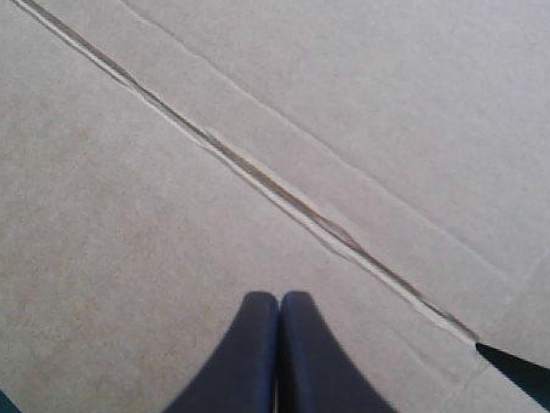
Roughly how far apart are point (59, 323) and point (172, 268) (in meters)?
0.041

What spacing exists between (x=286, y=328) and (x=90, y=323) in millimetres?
117

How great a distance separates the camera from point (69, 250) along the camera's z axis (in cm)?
20.8

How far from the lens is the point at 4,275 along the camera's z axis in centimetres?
20.7

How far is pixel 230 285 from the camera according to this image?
199 mm

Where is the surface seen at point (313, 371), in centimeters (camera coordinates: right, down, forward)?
(0.6, 2.4, 8.9)

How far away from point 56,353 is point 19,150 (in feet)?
0.250

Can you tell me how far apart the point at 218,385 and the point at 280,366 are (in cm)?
1.6

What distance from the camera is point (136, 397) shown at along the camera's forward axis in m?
0.190

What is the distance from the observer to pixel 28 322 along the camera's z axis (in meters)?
0.201

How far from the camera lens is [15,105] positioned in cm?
22.7

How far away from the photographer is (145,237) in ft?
0.679

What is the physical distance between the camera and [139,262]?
204 mm

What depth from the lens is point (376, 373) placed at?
0.186m

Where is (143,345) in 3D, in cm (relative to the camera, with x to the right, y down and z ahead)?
(-4.2, 4.5, 19.5)

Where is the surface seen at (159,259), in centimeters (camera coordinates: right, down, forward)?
(-3.9, 1.8, 20.4)
